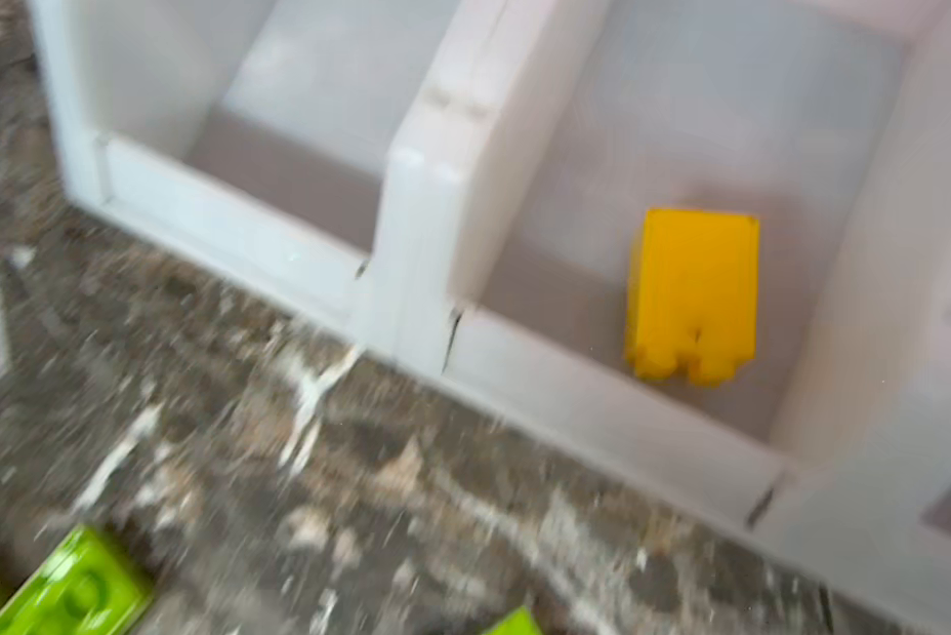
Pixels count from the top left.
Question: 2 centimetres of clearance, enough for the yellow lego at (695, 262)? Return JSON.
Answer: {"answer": false}

